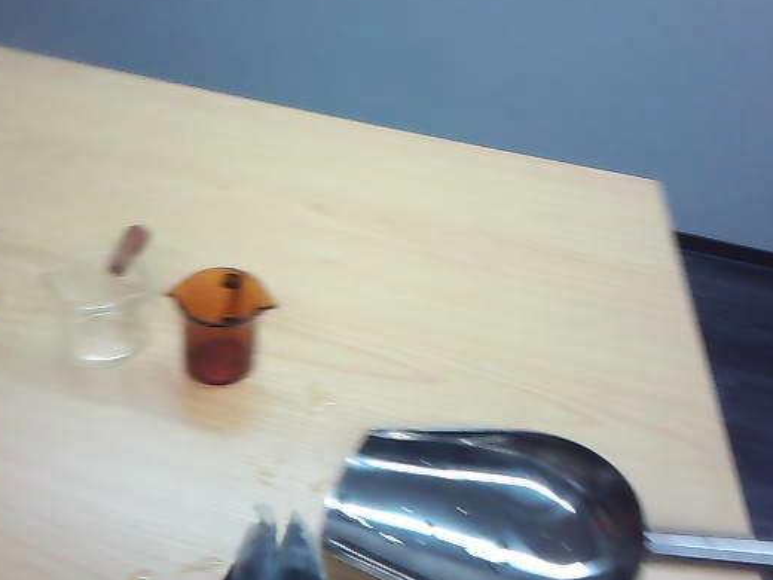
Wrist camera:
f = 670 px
Relative to my fingers, the metal scoop at <485, 521> is on my right.
In the pointing direction, the distance still to close between the jaws and the metal scoop at <485, 521> is 192 millimetres.
